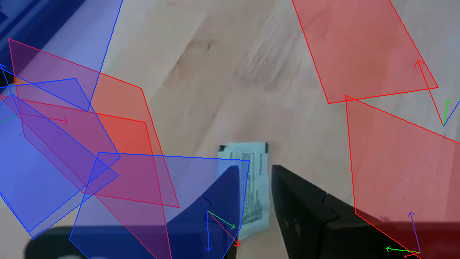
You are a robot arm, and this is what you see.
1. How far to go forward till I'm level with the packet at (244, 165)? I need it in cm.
2.2 centimeters
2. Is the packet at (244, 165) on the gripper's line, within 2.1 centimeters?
yes
